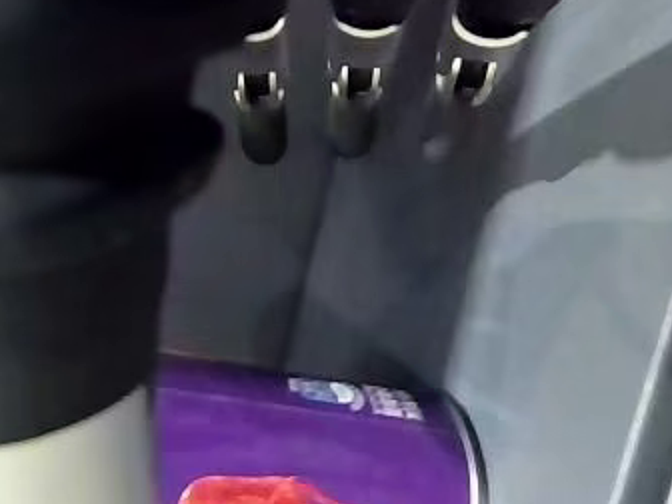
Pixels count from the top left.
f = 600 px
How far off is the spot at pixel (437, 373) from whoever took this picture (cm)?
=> 18.5 centimetres
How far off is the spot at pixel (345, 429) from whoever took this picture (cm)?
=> 14.8 centimetres
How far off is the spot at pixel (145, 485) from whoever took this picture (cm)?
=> 7.0 centimetres
